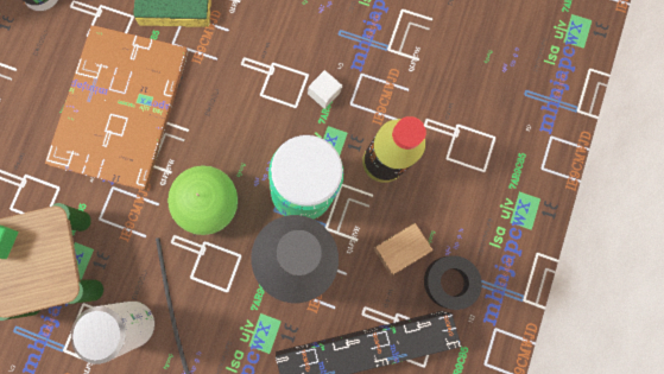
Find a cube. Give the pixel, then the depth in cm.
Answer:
[324,89], 68.1 cm

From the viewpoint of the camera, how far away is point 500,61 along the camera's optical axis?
737mm

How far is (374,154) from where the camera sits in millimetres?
621

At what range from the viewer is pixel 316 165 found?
1.811 feet

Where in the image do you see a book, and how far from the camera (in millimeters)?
(118,107), 671 millimeters

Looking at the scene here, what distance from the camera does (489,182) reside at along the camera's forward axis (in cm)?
71.1

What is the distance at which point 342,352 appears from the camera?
0.621 m

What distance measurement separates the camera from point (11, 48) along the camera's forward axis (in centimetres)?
68.4

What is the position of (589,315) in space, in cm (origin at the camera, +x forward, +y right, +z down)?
(59.8, 25.1, 12.6)

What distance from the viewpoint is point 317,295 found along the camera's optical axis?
1.586ft

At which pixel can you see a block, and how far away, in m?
(403, 248), 0.669 m

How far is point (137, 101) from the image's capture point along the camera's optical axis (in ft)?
2.211

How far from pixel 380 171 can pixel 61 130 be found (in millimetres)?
391

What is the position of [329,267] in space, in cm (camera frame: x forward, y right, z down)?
(47.2, -0.3, 6.7)

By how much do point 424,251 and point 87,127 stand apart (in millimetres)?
432
